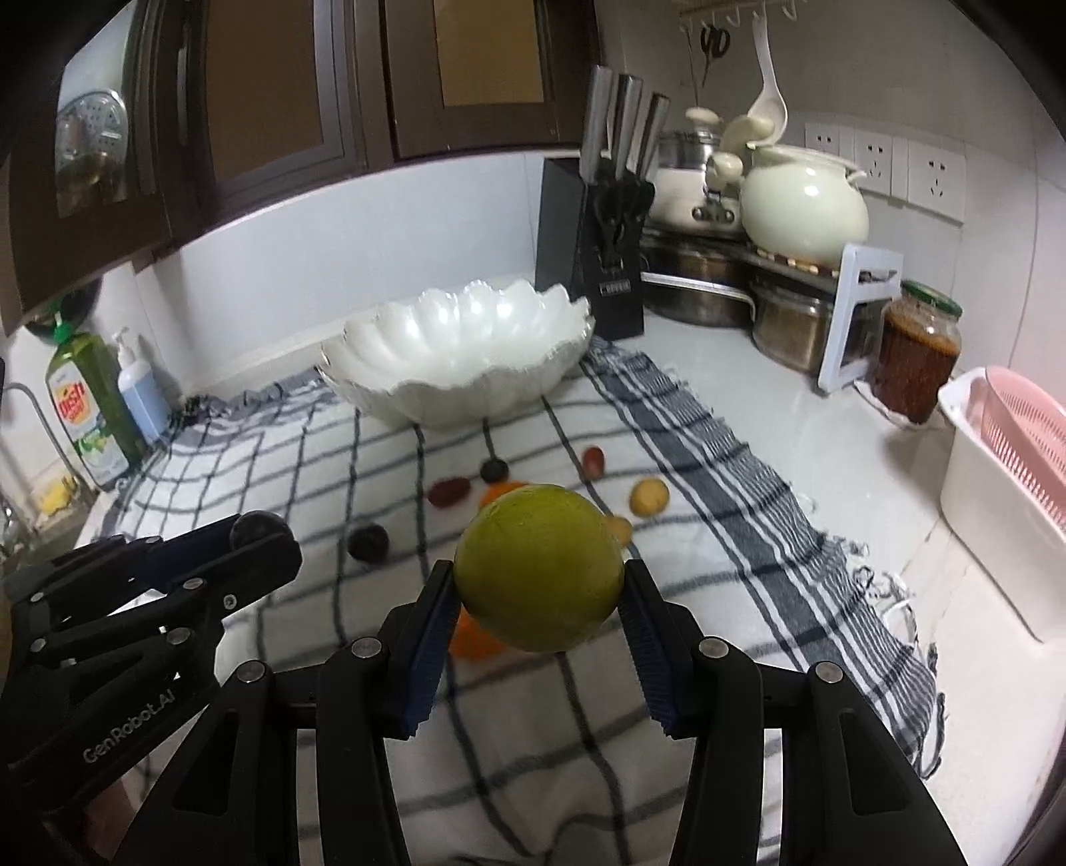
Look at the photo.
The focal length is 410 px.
### How far away does the green citrus fruit at 539,567 sit from the point where this was shot? Round it. Spell it out.
four inches

### Hey, how wide's the green citrus fruit at 539,567? Round it. Spell it out.
two inches

